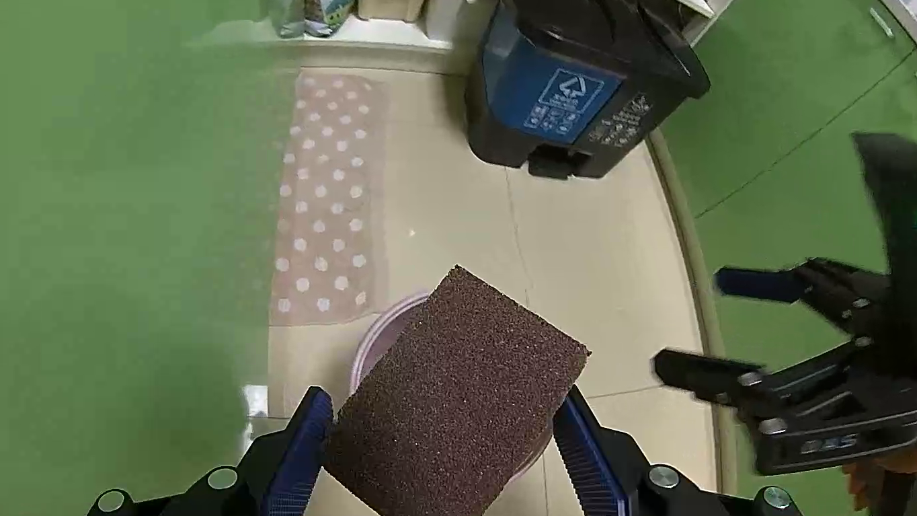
Ignore everything else; how wide is the brown sponge block? Answer in meters. Leave out the unit.
Answer:
0.047
